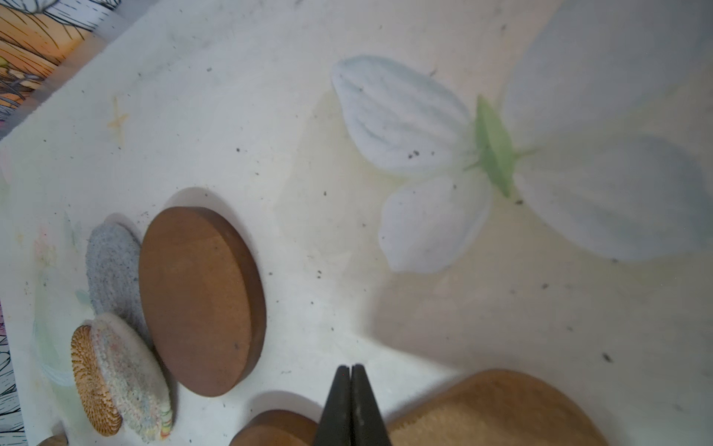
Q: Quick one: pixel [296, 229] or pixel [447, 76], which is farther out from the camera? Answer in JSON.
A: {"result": "pixel [296, 229]"}
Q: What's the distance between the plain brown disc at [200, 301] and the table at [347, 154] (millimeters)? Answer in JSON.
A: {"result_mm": 116}
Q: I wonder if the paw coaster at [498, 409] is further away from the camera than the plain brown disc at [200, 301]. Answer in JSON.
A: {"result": false}
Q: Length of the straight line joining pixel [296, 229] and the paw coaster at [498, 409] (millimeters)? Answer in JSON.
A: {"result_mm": 102}
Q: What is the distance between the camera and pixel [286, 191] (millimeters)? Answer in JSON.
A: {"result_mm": 122}
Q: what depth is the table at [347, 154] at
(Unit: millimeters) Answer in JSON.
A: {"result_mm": 105}
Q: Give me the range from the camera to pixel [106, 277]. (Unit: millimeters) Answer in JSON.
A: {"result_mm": 214}
